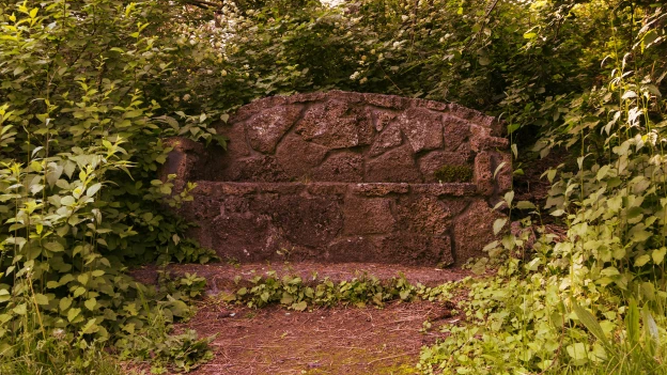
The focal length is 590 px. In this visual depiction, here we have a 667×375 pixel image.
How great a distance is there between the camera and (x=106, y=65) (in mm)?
3587

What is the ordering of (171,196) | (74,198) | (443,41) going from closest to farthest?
(74,198) < (171,196) < (443,41)

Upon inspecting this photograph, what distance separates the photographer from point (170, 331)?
9.79ft

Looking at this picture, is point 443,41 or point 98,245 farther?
point 443,41

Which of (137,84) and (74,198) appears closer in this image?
(74,198)

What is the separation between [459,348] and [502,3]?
401 cm

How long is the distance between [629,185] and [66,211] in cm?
250

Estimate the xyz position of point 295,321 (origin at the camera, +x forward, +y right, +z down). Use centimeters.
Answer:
(325, -21, 73)

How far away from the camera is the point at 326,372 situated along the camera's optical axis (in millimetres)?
2585

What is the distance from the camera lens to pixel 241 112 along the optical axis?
13.7 ft

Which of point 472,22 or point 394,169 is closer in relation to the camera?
point 394,169

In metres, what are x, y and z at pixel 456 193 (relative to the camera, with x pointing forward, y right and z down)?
(3.81, 0.79, 0.04)

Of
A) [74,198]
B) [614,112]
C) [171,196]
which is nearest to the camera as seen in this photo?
[74,198]

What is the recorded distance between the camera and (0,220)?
2.66 meters

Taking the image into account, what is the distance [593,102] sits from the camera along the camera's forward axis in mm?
3672

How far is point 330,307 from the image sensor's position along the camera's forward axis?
3.37 metres

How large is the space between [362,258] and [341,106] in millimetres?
1061

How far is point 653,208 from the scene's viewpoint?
273 cm

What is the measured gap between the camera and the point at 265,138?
13.6ft

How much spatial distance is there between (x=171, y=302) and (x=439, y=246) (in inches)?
66.6

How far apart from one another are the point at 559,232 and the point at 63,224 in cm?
291

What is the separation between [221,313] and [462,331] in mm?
1377

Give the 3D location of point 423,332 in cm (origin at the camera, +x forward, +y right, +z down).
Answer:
(289, 43, 70)
